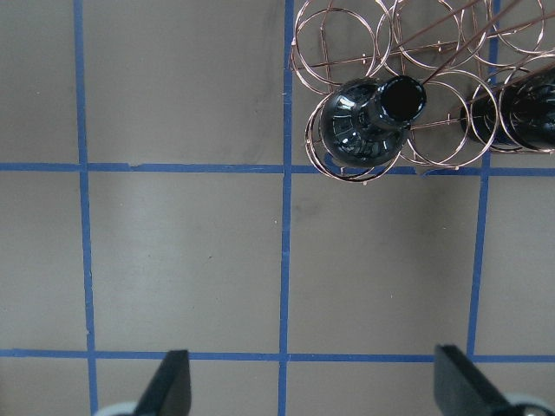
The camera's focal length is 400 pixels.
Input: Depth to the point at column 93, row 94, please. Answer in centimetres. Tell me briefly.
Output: 46.9 cm, roughly.
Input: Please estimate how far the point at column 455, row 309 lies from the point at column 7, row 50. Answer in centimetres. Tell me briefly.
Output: Looks like 62.3 cm.
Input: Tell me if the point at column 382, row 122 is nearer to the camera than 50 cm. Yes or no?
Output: Yes.
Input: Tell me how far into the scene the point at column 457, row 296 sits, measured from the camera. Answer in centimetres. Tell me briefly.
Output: 50.1 cm from the camera.
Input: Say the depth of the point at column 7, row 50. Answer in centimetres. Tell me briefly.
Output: The point at column 7, row 50 sits about 46.3 cm away.
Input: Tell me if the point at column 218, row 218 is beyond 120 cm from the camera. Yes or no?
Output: No.
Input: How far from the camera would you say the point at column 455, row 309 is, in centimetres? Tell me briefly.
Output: Estimated at 50.3 cm.
